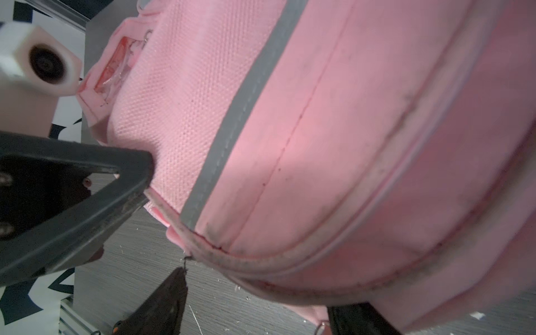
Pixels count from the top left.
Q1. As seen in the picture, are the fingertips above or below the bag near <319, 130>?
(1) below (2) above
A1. (1)

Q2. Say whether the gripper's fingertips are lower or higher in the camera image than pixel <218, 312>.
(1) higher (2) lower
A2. (1)

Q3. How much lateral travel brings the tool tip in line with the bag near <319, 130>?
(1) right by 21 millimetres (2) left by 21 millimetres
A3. (1)

